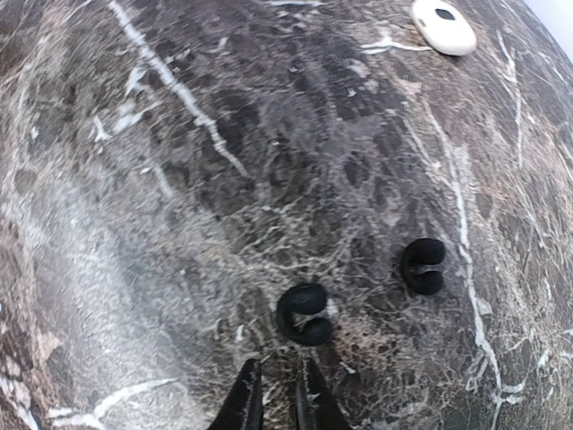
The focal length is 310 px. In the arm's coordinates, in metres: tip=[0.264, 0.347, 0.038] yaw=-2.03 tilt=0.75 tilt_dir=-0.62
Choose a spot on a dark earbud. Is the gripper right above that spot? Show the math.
Dark earbud: pixel (304, 310)
Going straight down, the gripper lands at: (270, 358)
Offset right in the image ≈ 0.014 m
Offset up in the image ≈ 0.021 m
Image right, in the arm's axes = (cos(yaw), sin(yaw)) = (cos(-2.03), sin(-2.03)) = (-0.443, -0.896)
Image up, in the arm's axes = (-sin(yaw), cos(yaw)) = (0.896, -0.443)
Move = offset right × image right + offset up × image up = 0.014 × (-0.443, -0.896) + 0.021 × (0.896, -0.443) = (0.013, -0.022) m
Goal = tip + move = (0.264, 0.347) + (0.013, -0.022) = (0.277, 0.325) m
Distance to move = √(0.013² + (-0.022)²) = 0.026 m
Lined up (within 0.02 m)? 0.026 ≥ 0.02, so no
